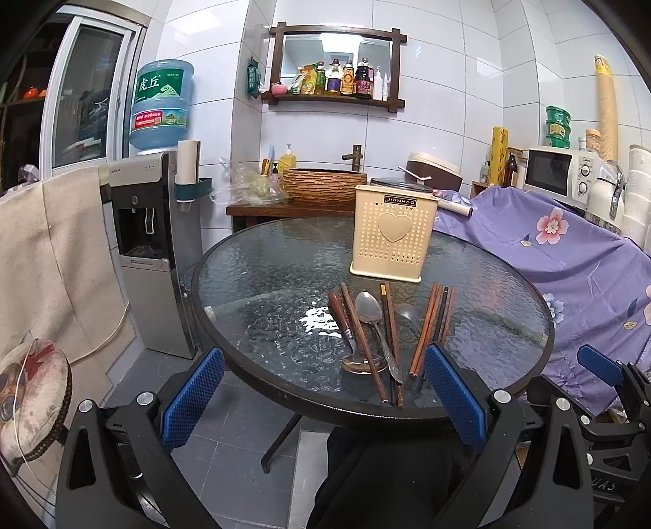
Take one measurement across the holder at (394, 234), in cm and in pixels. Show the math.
Actual size ≈ 13.1 cm
Edge pixels: (354, 228), (429, 239)
Apparent size = √((429 − 354)² + (239 − 228)²) = 76 px
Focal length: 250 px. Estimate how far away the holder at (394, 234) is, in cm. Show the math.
Distance = focal length × actual size / apparent size = 250 × 13.1 / 76 = 43.1 cm
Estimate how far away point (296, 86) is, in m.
1.032
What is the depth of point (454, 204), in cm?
87.7
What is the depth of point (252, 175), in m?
1.012
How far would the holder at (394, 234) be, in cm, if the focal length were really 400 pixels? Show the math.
Distance = focal length × actual size / apparent size = 400 × 13.1 / 76 = 68.9 cm
